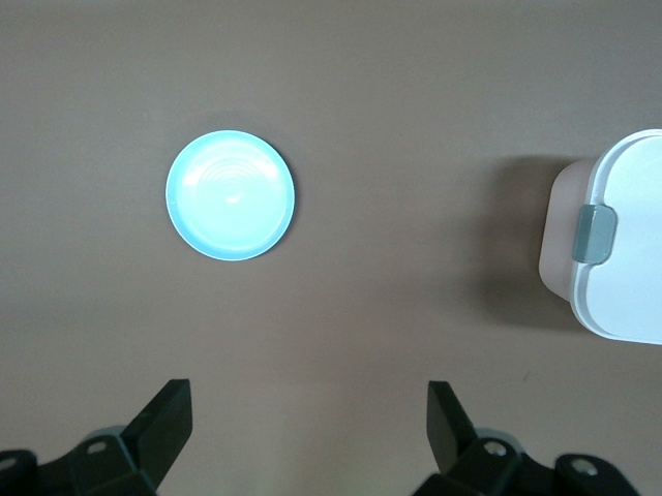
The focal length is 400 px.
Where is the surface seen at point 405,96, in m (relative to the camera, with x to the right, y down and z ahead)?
(0.101, -0.221, 0.565)

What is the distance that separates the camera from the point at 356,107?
56.9 cm

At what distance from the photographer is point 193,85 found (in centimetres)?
56.8

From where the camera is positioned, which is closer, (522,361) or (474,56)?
(474,56)

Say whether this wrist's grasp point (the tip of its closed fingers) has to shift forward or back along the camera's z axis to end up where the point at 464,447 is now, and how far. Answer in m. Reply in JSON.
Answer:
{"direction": "back", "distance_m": 0.052}

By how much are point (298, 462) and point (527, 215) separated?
0.532m

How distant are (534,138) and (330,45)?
0.318 meters

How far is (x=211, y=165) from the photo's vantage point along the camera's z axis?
0.580m

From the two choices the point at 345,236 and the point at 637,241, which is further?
the point at 345,236

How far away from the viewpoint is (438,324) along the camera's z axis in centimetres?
61.6

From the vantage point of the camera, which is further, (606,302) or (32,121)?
(32,121)

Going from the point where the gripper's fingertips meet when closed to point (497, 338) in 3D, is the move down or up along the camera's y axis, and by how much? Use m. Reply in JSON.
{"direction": "down", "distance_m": 0.071}

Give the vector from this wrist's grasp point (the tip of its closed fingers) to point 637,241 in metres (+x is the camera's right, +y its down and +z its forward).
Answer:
(0.343, -0.074, 0.272)

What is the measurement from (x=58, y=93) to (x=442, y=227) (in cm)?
59.0

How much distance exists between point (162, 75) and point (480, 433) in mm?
731

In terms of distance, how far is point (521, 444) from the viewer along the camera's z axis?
0.645 meters

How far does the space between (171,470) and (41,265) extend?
15.45 inches

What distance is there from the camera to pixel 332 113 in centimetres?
57.1

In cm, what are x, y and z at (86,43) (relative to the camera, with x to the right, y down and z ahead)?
(-35.1, -29.5, 56.2)

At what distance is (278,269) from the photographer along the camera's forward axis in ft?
1.991

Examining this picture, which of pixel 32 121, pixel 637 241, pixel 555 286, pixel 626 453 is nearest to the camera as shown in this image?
pixel 637 241

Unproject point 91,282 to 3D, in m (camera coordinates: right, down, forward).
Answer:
(-0.376, 0.047, 0.616)

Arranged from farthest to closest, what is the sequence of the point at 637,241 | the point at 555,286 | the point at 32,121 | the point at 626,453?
the point at 626,453 > the point at 32,121 > the point at 555,286 > the point at 637,241

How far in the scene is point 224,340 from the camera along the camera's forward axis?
2.054ft

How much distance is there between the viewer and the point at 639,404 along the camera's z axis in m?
0.631

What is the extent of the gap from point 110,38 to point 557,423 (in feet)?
2.921

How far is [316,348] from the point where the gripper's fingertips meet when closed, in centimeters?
47.0
